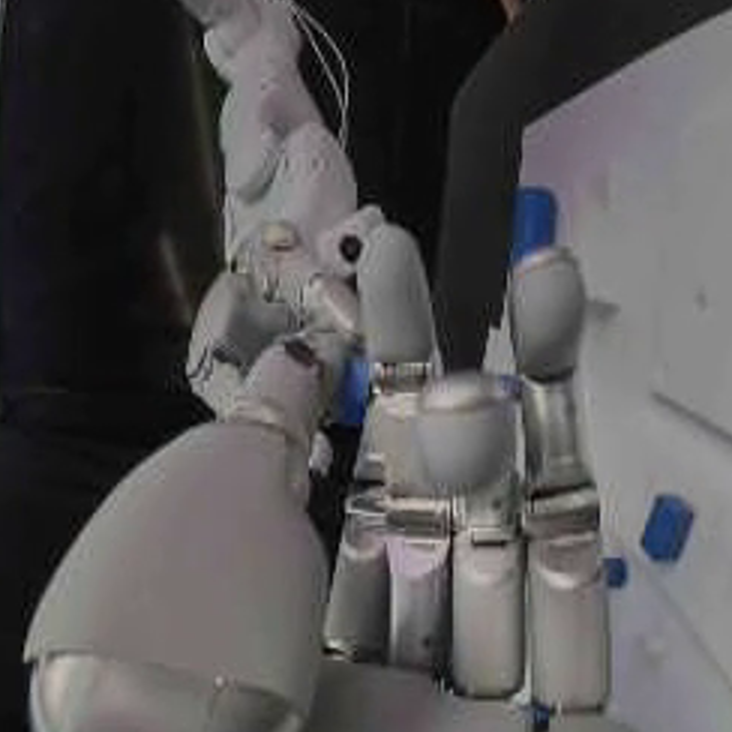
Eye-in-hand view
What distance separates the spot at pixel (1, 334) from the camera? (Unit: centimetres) 130.2 cm
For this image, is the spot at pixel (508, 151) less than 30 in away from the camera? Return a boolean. true
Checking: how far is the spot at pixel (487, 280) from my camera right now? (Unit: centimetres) 51.0 cm
